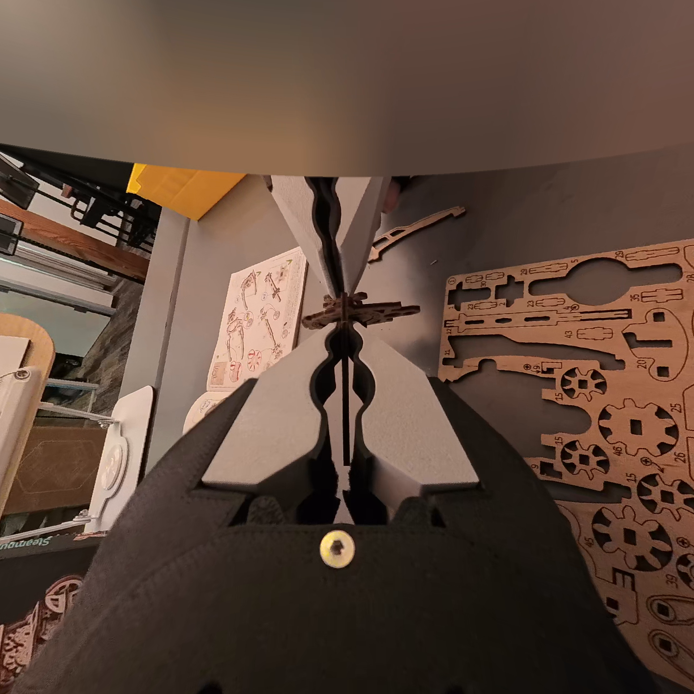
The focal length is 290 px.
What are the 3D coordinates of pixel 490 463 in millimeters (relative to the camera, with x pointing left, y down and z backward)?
(-34, 27, -68)

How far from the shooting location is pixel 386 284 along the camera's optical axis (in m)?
0.22

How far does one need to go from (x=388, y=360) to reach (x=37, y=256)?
5203mm

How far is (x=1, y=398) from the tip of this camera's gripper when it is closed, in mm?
402

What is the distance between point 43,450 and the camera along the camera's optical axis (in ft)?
6.48

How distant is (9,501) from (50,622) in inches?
100.19

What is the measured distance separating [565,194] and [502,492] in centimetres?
17.7

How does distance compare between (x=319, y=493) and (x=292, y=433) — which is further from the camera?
(x=319, y=493)

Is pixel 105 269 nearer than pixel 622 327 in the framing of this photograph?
No

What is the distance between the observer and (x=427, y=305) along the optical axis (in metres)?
0.20

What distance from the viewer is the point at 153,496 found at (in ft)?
0.20

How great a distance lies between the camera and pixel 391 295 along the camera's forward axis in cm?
21.7

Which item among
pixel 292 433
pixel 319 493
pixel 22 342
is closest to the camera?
pixel 292 433

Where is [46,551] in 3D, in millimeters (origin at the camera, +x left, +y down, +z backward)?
(268, 182, -259)

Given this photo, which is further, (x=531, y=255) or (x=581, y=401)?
(x=531, y=255)

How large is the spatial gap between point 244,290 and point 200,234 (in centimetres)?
22.9

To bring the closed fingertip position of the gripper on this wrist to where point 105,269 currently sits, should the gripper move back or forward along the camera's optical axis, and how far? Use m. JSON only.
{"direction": "forward", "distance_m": 2.010}

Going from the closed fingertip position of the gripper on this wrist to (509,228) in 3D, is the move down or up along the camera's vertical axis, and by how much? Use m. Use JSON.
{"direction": "up", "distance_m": 0.057}

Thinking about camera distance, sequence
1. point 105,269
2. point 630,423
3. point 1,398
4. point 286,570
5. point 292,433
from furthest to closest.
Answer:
point 105,269, point 1,398, point 630,423, point 292,433, point 286,570

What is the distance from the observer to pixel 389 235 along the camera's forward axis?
22.9 cm

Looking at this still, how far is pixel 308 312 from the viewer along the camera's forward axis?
0.27 m

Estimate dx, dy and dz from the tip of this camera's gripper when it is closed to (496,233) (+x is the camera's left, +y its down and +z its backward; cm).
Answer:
(-9.3, -5.6, -2.8)

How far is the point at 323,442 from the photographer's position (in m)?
0.07

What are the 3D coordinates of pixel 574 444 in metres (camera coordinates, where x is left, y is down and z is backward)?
(-0.103, 0.044, -0.131)

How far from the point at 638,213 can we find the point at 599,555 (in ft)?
0.51

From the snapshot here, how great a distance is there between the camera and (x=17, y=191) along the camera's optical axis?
2066 mm

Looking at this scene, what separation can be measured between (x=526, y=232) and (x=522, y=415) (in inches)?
4.14
